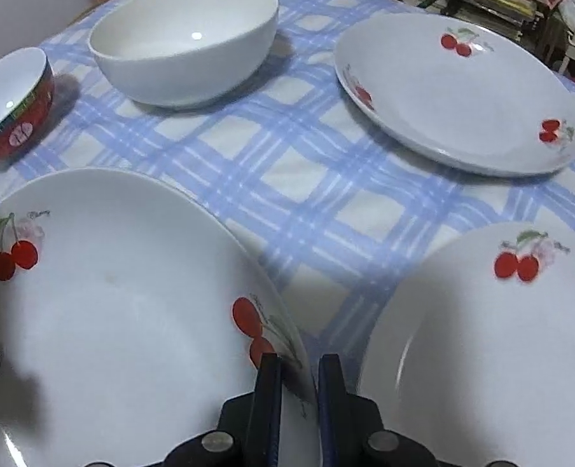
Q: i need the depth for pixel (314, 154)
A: approx. 228 mm
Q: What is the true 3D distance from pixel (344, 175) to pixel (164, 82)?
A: approx. 124 mm
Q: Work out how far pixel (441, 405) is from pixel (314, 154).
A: approx. 153 mm
